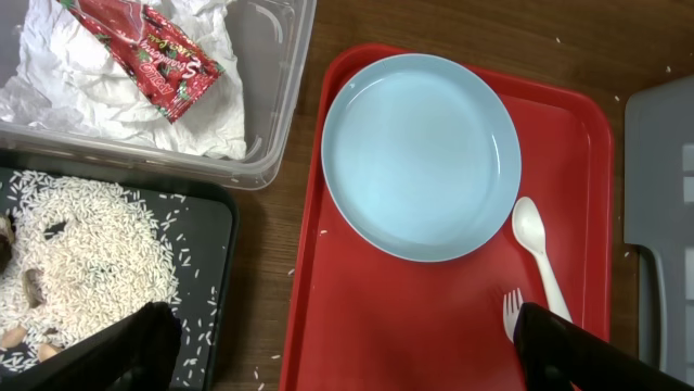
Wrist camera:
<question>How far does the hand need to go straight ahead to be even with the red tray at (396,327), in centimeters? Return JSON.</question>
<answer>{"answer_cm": 15.3}</answer>
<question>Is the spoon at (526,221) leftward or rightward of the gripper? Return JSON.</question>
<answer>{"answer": "right"}</answer>
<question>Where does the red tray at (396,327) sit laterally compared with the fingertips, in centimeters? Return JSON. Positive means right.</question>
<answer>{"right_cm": 4.2}</answer>
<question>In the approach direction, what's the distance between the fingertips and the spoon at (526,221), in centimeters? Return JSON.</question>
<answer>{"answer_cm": 21.5}</answer>
